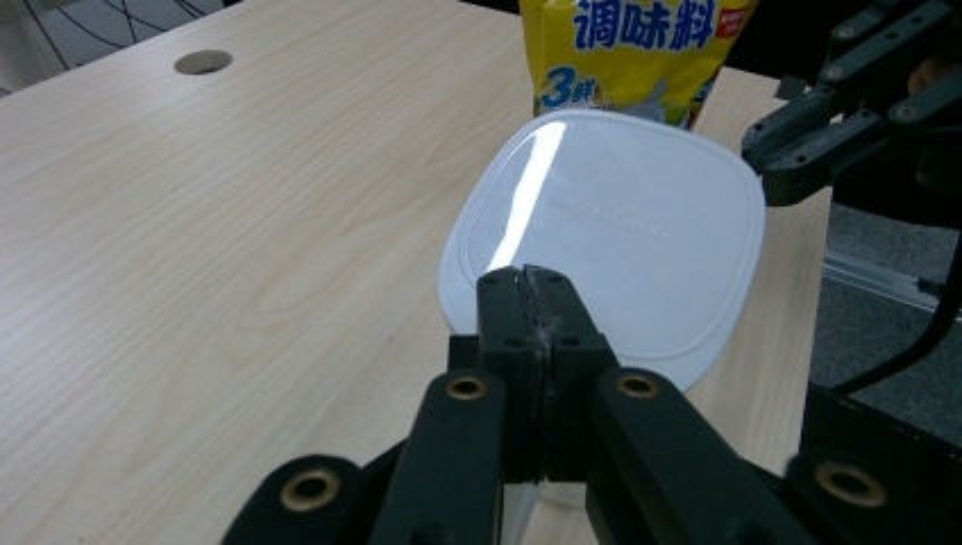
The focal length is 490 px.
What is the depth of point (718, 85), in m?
0.442
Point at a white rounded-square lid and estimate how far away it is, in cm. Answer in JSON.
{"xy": [615, 200], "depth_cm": 13.8}
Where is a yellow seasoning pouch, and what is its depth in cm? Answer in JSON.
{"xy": [627, 55], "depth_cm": 23.4}
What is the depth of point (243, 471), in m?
0.203
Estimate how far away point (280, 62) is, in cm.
43.5
